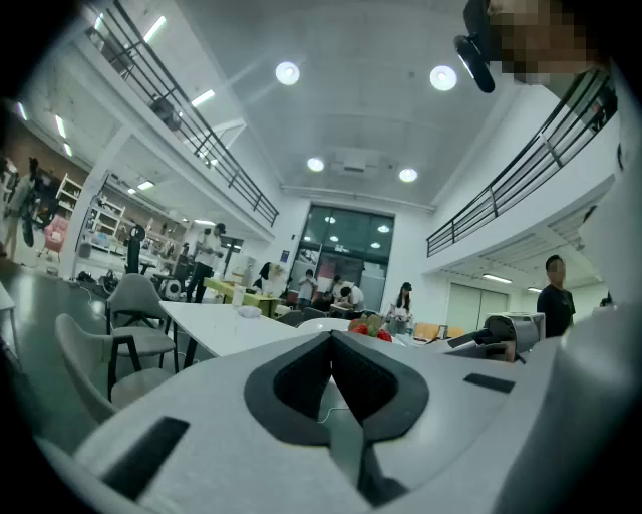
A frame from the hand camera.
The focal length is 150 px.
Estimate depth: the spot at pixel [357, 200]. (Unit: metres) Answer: 6.19m.
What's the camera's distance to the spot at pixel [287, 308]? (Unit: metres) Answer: 4.09m.
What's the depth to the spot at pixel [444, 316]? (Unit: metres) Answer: 4.71m.
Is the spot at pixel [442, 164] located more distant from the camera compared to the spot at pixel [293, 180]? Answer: No.
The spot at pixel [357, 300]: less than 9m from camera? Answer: Yes.
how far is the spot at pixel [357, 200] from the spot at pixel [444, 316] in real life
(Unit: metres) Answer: 5.86m.
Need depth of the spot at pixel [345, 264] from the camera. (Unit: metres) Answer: 6.04m.
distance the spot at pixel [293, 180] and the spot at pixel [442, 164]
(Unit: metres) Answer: 5.94m.
